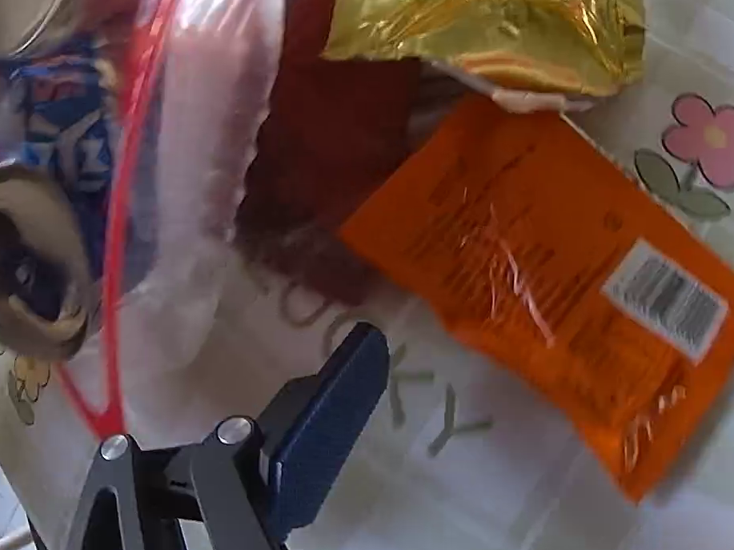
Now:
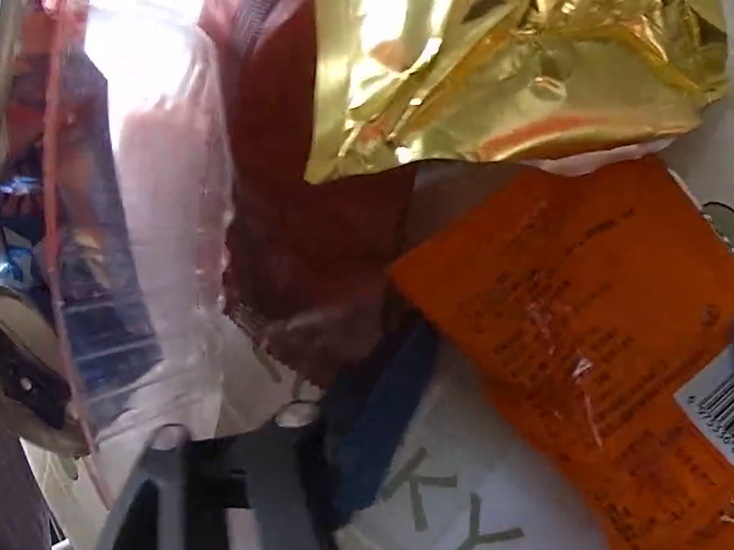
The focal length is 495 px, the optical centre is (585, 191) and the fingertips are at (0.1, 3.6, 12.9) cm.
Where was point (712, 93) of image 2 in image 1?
[627, 76]
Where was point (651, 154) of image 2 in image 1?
[570, 113]
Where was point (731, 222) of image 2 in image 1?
[658, 166]
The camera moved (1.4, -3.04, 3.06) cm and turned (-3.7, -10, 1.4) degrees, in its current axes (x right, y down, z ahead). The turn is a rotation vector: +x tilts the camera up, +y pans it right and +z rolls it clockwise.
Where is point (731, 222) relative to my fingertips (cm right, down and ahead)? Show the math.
In image 1: (658, 166)
Lens distortion: small
Without the rotation = (658, 166) rotated by (3.7, 10, -1.4) degrees = (749, 129)
Shift in y = 129 - 222 = -93 px
Pixels from centre = 129 - 191 = -62 px
Depth = (focal length · move down - pixels from centre · move ahead) / shift = (495 · (-3.04) - (-62) · 3.06) / (-93) = (-1504.8 - (-189.72)) / (-93) = -1315.08 / (-93) = 14.1 cm
Right of the camera = (x - centre x) · depth / focal length = (731 - 585) · 14.1 / 495 = 4.2 cm
Down from the camera = (y - centre y) · depth / focal length = (222 - 191) · 14.1 / 495 = 0.9 cm
From the fingertips = (right, down, depth) - fingertips = (4.2, 0.9, 14.1) - (0.1, 3.6, 12.9) = (4.1, -2.7, 1.2) cm
If I closed now, would that point be between the fingertips? no
